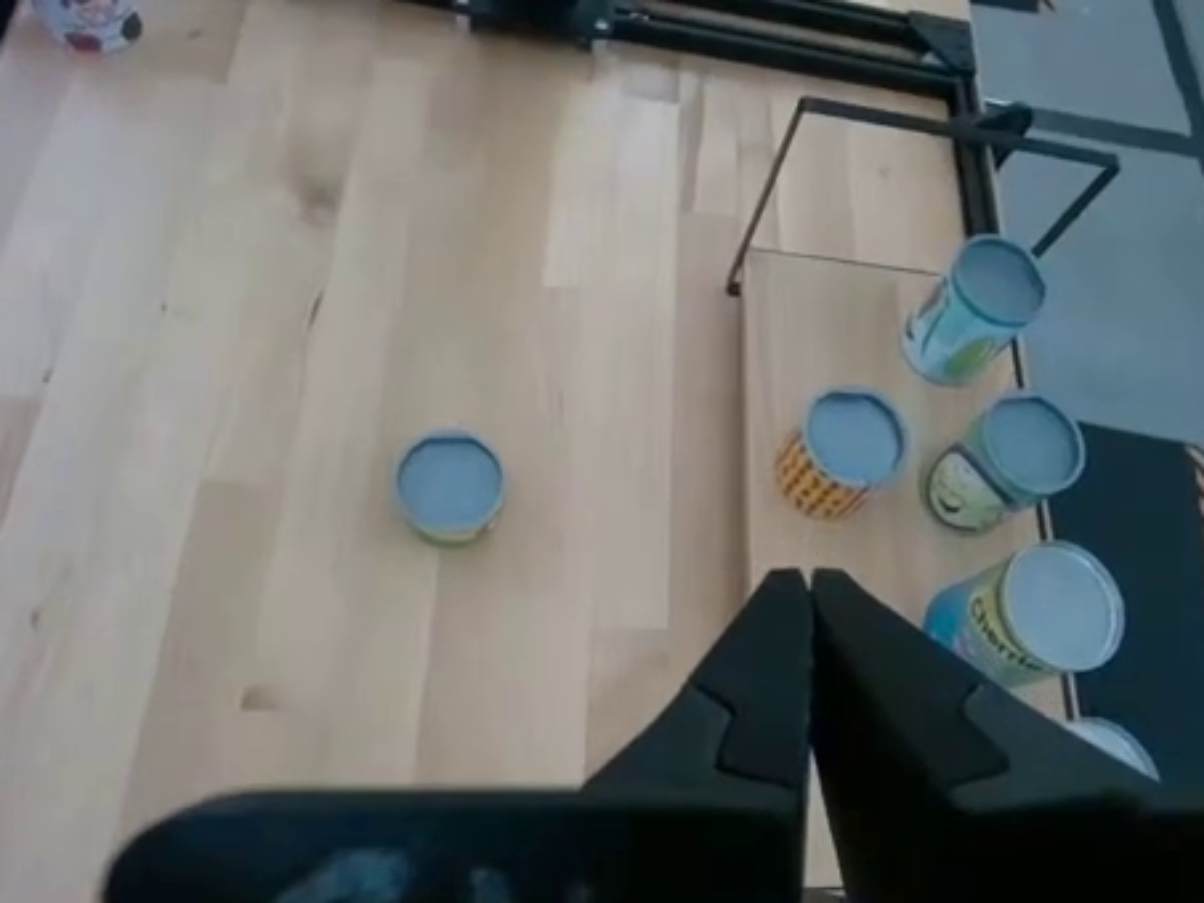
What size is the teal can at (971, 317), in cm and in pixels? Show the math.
Actual size: about 10.2 cm
Opposite edges: (925, 378), (1023, 249)
Apparent size = sqrt((1023 - 925)^2 + (378 - 249)^2) = 162 px
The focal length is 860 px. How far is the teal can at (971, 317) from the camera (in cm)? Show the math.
Distance = focal length * actual size / apparent size = 860 * 10.2 / 162 = 54.1 cm
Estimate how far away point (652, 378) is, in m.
0.598
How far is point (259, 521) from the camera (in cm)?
50.5
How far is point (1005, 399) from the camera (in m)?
0.501
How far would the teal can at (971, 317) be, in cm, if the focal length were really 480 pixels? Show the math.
Distance = focal length * actual size / apparent size = 480 * 10.2 / 162 = 30.2 cm
